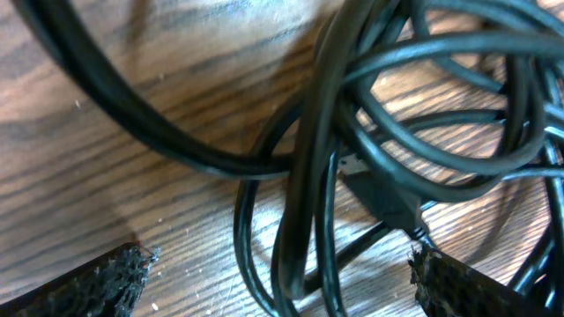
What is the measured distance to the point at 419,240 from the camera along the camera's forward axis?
0.358 ft

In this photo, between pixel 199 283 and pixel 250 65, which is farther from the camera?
pixel 199 283

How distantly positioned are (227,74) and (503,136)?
0.081 meters

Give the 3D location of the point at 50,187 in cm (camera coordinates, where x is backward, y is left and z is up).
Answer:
(-8.5, 7.0, -0.8)

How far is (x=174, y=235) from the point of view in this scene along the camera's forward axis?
0.097m

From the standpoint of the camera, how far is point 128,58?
0.078m

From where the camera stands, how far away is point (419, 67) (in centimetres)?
9.3

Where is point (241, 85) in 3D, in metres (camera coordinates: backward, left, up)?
(-0.085, 0.012, 0.022)

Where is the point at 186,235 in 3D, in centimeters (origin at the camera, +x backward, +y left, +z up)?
(-9.8, 3.3, -2.6)

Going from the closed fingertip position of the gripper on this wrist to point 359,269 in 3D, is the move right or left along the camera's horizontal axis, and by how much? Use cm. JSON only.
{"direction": "right", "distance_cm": 3.2}

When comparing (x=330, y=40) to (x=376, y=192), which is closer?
(x=330, y=40)

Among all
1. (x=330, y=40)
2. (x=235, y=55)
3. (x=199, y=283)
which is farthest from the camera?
(x=199, y=283)

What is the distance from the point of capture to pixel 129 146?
8.5cm

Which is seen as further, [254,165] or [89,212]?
[89,212]

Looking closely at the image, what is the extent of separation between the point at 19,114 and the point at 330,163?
85 mm

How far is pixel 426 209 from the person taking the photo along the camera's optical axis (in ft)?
0.363

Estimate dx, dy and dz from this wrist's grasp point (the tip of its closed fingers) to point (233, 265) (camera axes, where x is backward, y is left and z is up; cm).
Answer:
(-0.9, 1.7, -0.5)

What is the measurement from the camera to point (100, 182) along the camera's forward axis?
87 millimetres

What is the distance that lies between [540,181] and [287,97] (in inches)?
4.45

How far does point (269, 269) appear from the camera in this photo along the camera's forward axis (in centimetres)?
10.8

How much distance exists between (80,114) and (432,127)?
4.22 inches

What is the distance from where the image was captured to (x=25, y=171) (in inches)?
3.25

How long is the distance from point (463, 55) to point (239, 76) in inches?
2.91

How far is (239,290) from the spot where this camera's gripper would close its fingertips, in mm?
26

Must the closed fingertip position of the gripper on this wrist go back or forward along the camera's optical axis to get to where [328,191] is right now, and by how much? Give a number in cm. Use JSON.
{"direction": "back", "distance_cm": 2.8}

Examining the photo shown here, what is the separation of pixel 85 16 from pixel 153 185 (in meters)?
0.049

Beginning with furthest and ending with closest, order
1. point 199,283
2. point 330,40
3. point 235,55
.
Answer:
point 199,283 > point 235,55 > point 330,40
